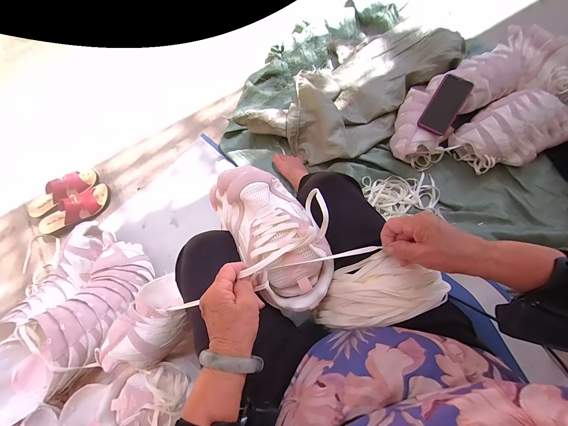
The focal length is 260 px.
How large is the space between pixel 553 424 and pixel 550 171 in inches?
38.40

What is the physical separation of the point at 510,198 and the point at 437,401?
83.5 centimetres

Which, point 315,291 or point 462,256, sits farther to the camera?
point 315,291

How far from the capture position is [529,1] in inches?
41.54

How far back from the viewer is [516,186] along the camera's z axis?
790 millimetres

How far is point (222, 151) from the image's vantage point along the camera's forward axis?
0.888 metres

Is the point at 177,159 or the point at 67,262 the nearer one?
the point at 67,262

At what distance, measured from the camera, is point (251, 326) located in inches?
10.64

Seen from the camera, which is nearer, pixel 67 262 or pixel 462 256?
pixel 462 256

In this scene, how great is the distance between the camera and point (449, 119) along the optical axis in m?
0.769

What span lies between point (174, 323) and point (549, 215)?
1032mm

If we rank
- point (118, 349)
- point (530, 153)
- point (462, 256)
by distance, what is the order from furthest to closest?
1. point (530, 153)
2. point (118, 349)
3. point (462, 256)

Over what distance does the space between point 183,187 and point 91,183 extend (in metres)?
0.298

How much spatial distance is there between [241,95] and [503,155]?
2.859ft

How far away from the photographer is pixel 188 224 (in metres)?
0.815

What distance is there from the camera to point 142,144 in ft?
3.003

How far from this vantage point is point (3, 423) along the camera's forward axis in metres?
0.482

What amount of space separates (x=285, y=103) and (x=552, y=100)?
803 mm

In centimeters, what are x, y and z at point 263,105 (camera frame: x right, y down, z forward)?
(-7.5, -39.0, 93.3)

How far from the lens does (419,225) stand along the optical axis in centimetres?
29.5

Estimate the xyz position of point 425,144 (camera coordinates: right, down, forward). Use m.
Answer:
(0.408, -0.200, 0.744)

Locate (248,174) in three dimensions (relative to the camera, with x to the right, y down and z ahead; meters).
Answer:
(-0.055, -0.060, 0.397)

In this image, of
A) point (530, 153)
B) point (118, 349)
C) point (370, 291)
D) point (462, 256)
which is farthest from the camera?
point (530, 153)
